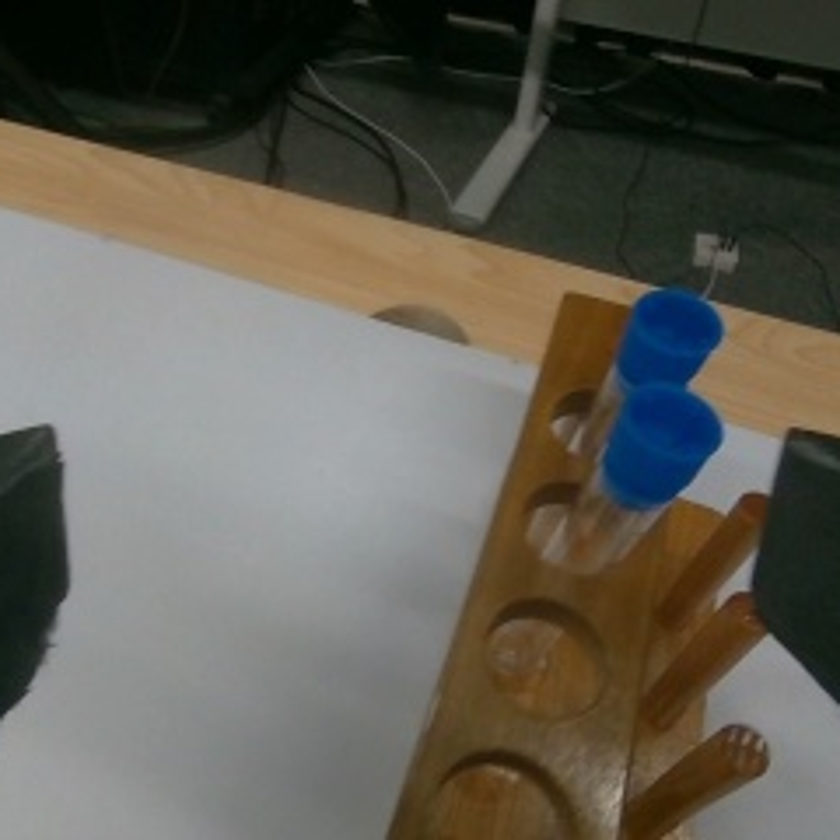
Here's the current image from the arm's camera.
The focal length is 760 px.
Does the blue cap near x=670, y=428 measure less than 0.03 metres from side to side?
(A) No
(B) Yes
(B)
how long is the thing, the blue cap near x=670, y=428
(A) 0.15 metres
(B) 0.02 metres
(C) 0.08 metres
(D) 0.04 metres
(B)
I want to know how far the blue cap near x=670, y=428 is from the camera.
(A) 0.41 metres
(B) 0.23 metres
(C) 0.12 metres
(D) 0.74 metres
(C)
